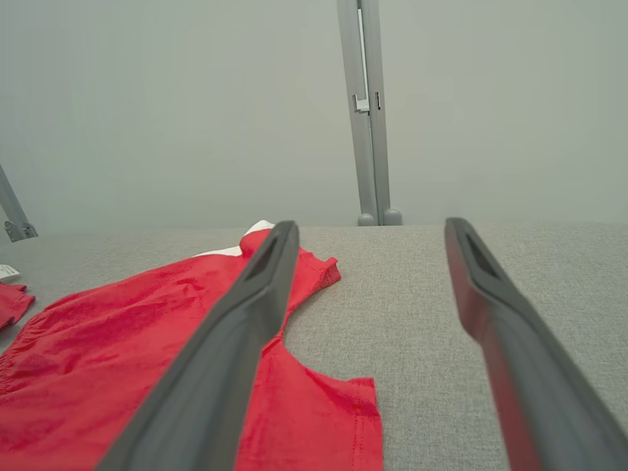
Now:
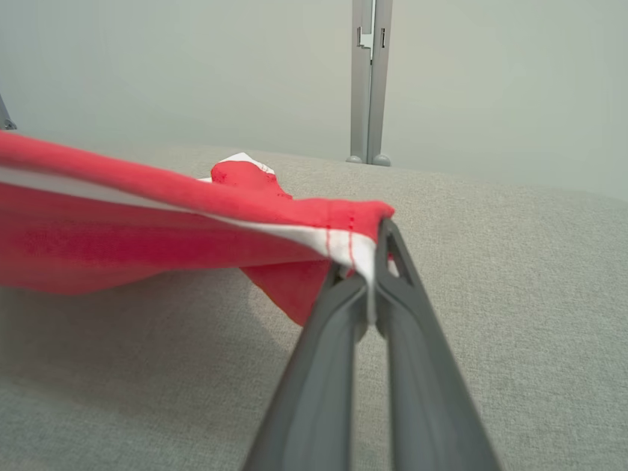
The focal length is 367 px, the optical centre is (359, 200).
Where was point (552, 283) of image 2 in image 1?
[594, 334]
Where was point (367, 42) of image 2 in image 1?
[364, 106]
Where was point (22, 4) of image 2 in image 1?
[34, 114]
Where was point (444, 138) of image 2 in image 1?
[451, 184]
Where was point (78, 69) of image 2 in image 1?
[92, 167]
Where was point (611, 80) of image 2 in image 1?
[603, 108]
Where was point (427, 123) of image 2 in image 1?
[432, 173]
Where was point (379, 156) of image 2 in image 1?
[390, 210]
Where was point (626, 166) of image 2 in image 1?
out of view
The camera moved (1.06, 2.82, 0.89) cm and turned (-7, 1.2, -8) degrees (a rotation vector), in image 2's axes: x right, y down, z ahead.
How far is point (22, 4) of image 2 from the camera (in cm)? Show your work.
Match in image 1: (34, 114)
Lens distortion: too large to triangulate
Estimated depth ≈ 75.4 cm
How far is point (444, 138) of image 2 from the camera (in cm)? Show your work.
Match in image 1: (451, 184)
Lens distortion: small
Without the rotation = (451, 184) rotated by (7, -1.2, 8) degrees = (448, 152)
Disparity in y = 152 - 138 = 14 px
Pixels from centre = 152 - 200 = -48 px
Depth = (focal length × move down - pixels from centre × move ahead) / disparity = (367 × 2.82 - (-48) × 0.89) / 14 = (1034.94 - (-42.72)) / 14 = 1077.66 / 14 = 77.0 cm
